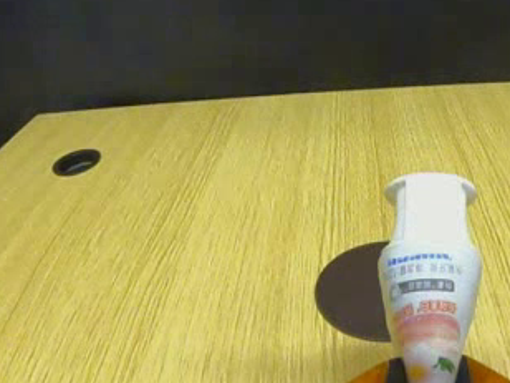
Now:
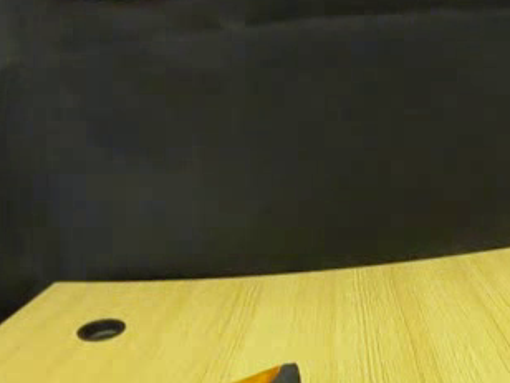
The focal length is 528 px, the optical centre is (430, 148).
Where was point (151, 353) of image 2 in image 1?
[122, 186]
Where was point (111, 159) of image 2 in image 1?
out of view
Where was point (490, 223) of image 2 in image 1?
[476, 63]
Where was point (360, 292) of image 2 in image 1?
[335, 125]
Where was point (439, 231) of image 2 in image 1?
[422, 67]
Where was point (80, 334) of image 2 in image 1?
[55, 168]
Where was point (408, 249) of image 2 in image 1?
[389, 83]
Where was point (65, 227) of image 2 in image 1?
[48, 65]
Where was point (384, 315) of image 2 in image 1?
[356, 150]
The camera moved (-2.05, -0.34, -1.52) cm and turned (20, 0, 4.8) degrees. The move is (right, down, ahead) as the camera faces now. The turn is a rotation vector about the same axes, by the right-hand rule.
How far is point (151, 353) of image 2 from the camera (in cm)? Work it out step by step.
Same point in image 1: (122, 186)
Lens distortion: too large to triangulate
Depth by eye ≈ 41.6 cm
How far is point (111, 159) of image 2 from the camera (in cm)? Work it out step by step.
Same point in image 1: out of view, so can't triangulate
Depth by eye ≈ 55.6 cm
